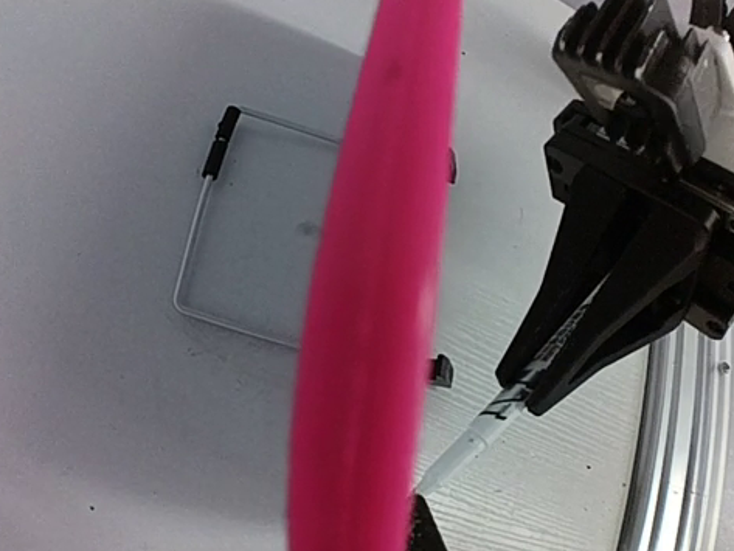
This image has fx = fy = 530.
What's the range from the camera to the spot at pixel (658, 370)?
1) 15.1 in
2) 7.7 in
1

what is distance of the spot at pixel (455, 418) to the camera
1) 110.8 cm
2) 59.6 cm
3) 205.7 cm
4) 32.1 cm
4

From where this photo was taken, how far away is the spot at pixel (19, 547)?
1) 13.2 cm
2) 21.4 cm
2

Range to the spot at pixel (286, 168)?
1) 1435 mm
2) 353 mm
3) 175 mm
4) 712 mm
2

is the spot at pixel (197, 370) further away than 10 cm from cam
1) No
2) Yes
2

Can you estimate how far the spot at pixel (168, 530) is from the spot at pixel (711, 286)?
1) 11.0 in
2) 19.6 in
1

